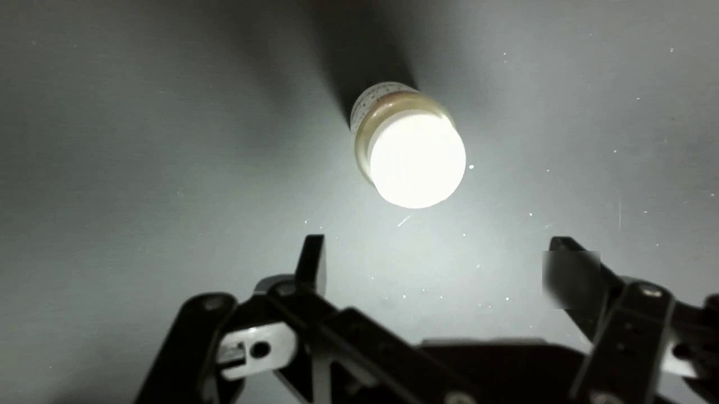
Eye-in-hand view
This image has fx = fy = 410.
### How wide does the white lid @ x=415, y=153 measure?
about 4.0 centimeters

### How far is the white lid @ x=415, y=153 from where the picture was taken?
about 16.8 centimeters

